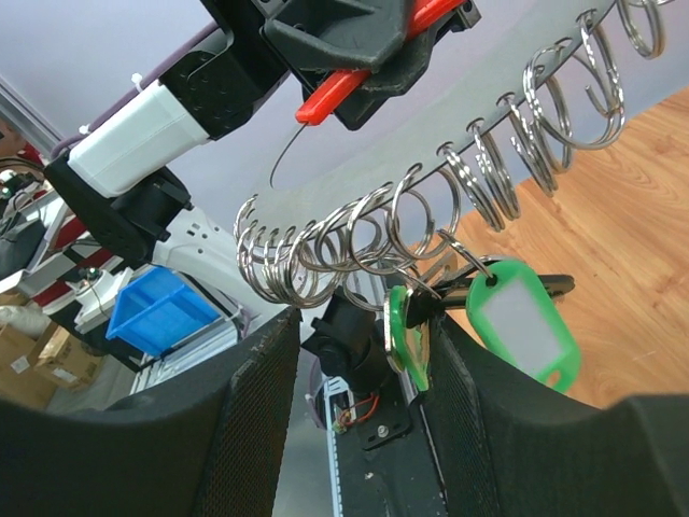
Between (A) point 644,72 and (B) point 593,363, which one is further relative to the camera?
(A) point 644,72

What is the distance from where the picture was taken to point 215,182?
77.5cm

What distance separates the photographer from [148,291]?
1.09 meters

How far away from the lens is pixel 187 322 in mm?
1005

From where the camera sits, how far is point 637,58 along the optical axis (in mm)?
722

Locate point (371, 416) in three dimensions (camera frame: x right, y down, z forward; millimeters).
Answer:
(36, 199, 583)

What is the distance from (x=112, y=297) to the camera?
134.3cm

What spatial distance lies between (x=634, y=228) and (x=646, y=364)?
20.2 cm

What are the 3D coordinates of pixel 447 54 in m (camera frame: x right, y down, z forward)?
(0.159, -0.314, 0.696)

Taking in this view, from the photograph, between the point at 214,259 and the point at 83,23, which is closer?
the point at 214,259

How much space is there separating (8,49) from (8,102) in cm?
7.0

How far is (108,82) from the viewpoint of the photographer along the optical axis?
690mm

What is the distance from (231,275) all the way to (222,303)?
0.41m

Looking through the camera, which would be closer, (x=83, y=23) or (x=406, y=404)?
(x=406, y=404)

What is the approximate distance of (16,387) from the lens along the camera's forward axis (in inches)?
124.89

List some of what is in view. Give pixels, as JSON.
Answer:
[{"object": "hanging green-headed keys", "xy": [402, 323]}]

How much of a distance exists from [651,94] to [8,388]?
376.0 centimetres

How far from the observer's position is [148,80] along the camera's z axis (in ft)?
1.20
